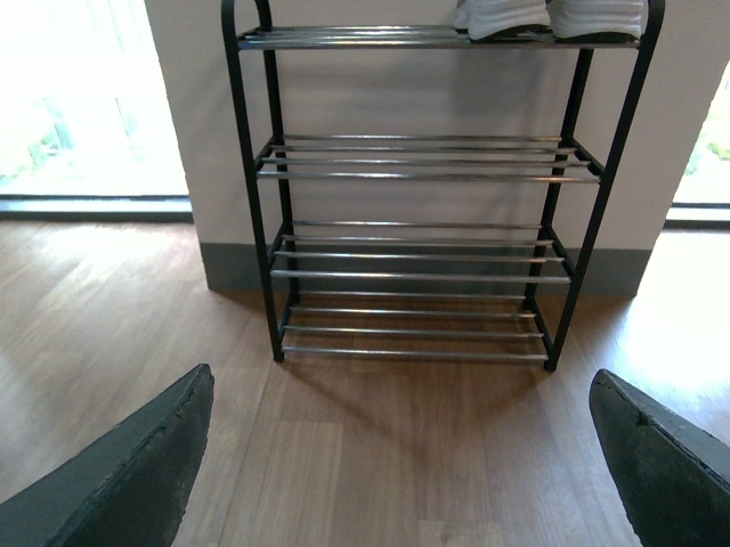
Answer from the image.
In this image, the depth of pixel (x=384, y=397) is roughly 77.5 cm.
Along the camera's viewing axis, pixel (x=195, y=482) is 64.3 cm out.
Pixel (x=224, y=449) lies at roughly 68.6 cm from the camera.
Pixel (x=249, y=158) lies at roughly 60.2 cm from the camera.
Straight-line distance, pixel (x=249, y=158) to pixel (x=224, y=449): 43.1 cm.
